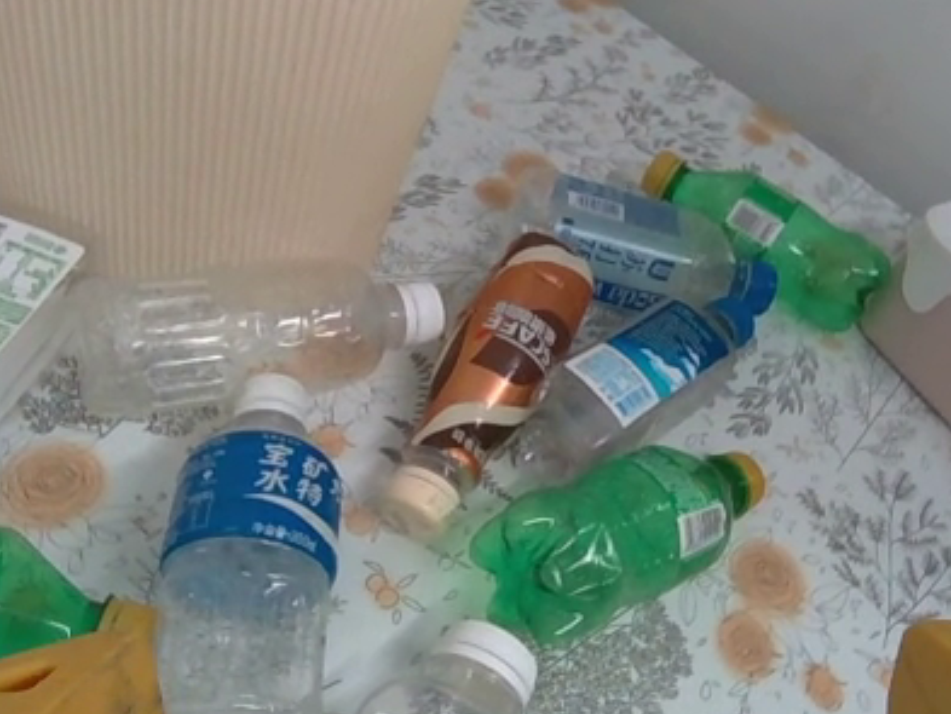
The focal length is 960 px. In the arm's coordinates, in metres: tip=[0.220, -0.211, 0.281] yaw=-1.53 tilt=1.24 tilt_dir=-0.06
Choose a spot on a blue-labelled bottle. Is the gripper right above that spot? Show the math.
Blue-labelled bottle: pixel (250, 514)
Where the gripper would land: below the image
Error right in the image ≈ -0.039 m
Error up in the image ≈ 0.148 m
Image right, in the arm's axes = (cos(yaw), sin(yaw)) = (cos(-1.53), sin(-1.53)) = (0.041, -0.999)
Image up, in the arm's axes = (-sin(yaw), cos(yaw)) = (0.999, 0.041)
Move = error right × image right + error up × image up = -0.039 × (0.041, -0.999) + 0.148 × (0.999, 0.041) = (0.146, 0.045) m
Target = tip + move = (0.220, -0.211) + (0.146, 0.045) = (0.366, -0.166) m
Length of the move = √(0.146² + 0.045²) = 0.153 m
Lined up (within 0.02 m)? 0.153 ≥ 0.02, so no
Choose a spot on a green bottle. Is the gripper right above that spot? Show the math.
Green bottle: pixel (625, 533)
Where the gripper would land: below the image
Error right in the image ≈ 0.104 m
Error up in the image ≈ 0.166 m
Image right, in the arm's axes = (cos(yaw), sin(yaw)) = (cos(-1.53), sin(-1.53)) = (0.041, -0.999)
Image up, in the arm's axes = (-sin(yaw), cos(yaw)) = (0.999, 0.041)
Move = error right × image right + error up × image up = 0.104 × (0.041, -0.999) + 0.166 × (0.999, 0.041) = (0.170, -0.097) m
Target = tip + move = (0.220, -0.211) + (0.170, -0.097) = (0.390, -0.308) m
Length of the move = √(0.170² + (-0.097)²) = 0.196 m
Lined up (within 0.02 m)? 0.196 ≥ 0.02, so no
